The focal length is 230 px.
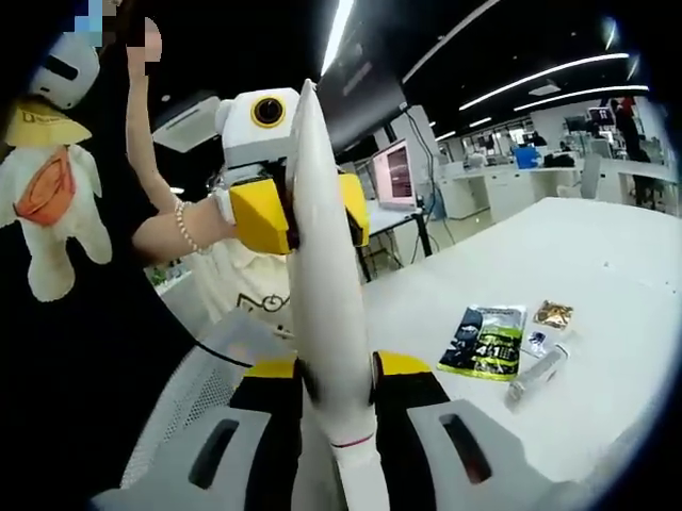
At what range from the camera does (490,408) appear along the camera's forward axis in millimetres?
166

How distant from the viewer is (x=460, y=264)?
0.53 m

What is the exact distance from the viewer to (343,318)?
0.237 ft

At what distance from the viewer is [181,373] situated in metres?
0.17

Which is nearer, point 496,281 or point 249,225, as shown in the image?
point 249,225

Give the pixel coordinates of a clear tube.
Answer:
(536,373)

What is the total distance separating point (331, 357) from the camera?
0.250 ft

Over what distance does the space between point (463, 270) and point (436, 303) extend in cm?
14.5

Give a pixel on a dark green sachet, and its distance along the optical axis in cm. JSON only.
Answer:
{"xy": [485, 341], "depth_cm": 26.3}

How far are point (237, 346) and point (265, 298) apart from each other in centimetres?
27.4

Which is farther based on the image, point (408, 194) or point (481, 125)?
point (481, 125)

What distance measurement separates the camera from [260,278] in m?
0.52

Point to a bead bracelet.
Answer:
(181,226)

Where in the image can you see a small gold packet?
(553, 313)

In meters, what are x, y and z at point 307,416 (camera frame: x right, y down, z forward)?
(-0.041, 0.219, 0.250)

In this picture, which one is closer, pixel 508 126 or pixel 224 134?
pixel 224 134

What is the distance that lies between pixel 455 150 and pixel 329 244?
5.88m

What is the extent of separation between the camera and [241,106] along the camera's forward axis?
137 millimetres

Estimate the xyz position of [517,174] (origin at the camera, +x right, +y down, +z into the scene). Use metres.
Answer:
(2.031, -0.933, 1.819)

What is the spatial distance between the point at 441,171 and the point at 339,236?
3994 mm

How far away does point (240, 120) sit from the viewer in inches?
5.53
